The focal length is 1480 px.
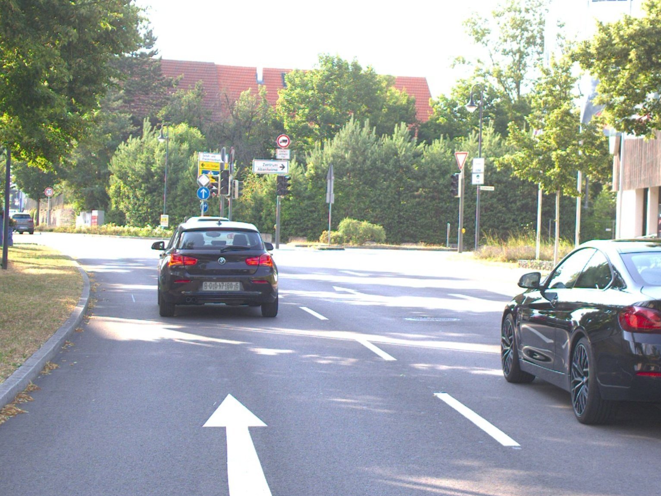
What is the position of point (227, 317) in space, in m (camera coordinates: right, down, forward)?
(-1.53, 1.02, 21.95)

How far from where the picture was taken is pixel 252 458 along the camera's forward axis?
9.44 meters

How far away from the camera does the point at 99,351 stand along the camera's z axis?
54.1ft

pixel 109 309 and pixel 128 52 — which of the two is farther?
pixel 128 52

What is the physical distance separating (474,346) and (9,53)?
8.44 metres

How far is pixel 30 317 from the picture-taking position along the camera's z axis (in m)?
19.3

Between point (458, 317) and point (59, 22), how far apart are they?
8035 mm

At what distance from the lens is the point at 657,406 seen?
389 inches

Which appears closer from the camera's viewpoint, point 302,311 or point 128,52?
point 302,311

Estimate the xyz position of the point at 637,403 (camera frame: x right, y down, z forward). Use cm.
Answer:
(217, 109, 1049)

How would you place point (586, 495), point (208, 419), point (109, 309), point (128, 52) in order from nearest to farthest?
point (586, 495) < point (208, 419) < point (109, 309) < point (128, 52)

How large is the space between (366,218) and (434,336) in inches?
2177

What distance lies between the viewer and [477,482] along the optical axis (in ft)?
28.3

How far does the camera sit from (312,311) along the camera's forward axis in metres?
24.1

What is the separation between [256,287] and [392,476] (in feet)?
40.0

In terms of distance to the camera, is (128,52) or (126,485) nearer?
(126,485)

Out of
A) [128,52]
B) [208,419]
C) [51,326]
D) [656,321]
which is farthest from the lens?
[128,52]

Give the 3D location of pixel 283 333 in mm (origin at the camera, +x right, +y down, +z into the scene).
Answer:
(-611, 1113, 19403)

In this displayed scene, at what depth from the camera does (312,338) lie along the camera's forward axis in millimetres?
18736

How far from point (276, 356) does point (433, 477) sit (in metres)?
7.48

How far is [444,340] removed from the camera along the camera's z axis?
61.1 feet

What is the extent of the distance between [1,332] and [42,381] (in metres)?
3.94

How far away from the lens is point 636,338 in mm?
10035
